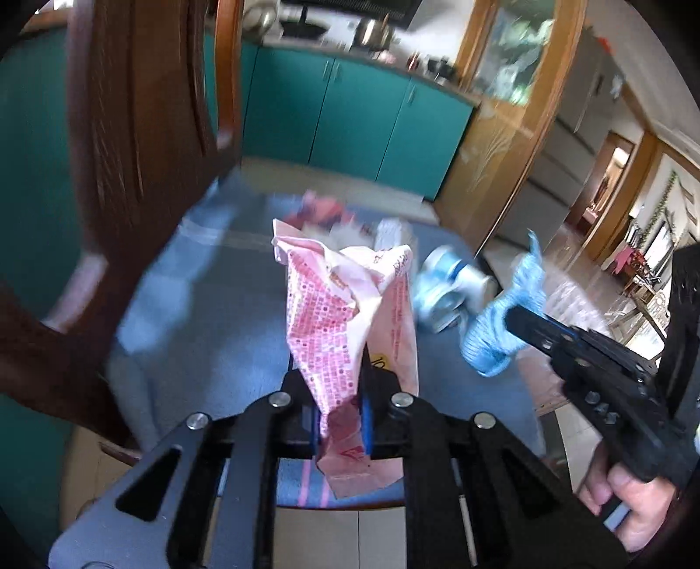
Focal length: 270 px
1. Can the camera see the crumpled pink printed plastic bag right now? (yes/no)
yes
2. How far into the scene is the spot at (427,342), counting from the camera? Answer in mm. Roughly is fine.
258 millimeters
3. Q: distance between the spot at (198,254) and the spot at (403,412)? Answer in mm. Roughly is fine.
277 millimeters
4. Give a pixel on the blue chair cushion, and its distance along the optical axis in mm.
(210,315), 222 millimeters
